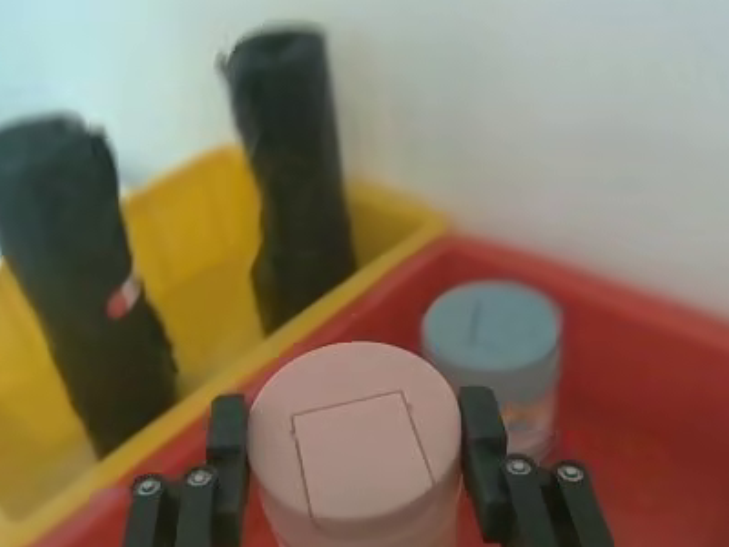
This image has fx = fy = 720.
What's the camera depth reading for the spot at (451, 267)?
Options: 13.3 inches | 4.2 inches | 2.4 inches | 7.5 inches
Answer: 13.3 inches
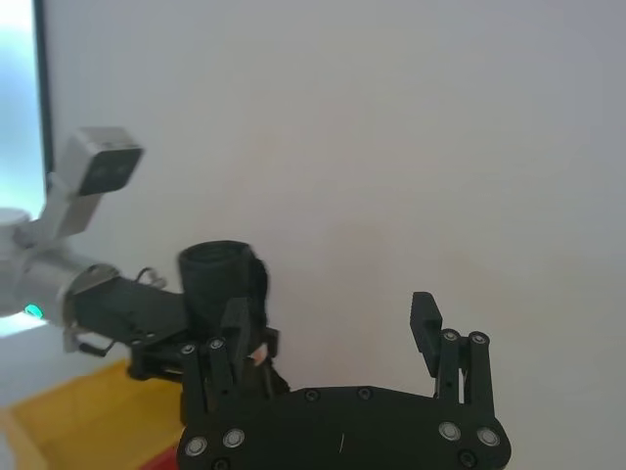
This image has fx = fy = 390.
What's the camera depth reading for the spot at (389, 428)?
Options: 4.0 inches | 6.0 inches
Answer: 4.0 inches
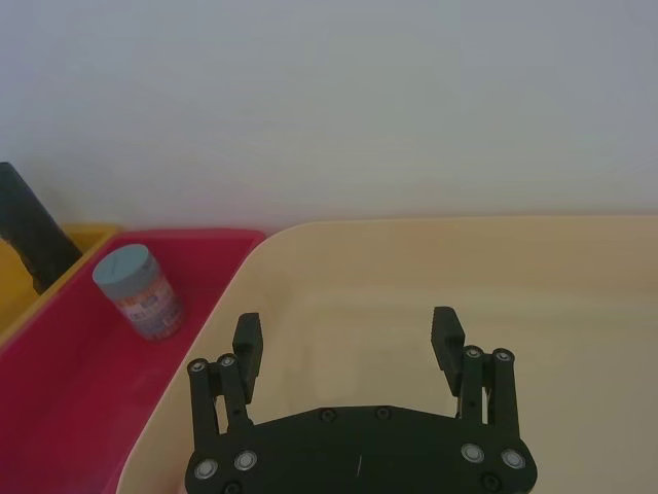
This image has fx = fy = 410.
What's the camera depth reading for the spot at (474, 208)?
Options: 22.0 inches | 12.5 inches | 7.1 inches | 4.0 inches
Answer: 12.5 inches
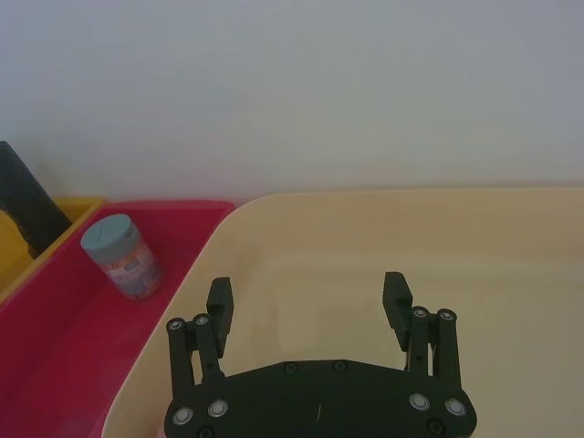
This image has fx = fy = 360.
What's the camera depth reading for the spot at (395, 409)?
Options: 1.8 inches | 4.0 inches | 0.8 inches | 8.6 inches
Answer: 4.0 inches
